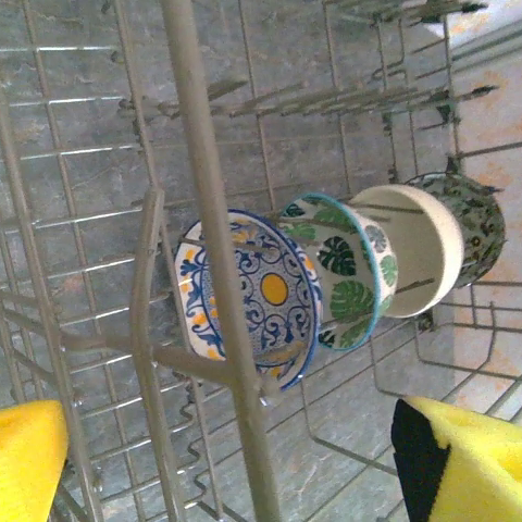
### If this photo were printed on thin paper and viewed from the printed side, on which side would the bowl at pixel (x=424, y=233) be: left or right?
right

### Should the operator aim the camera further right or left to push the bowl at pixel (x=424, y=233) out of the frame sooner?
left

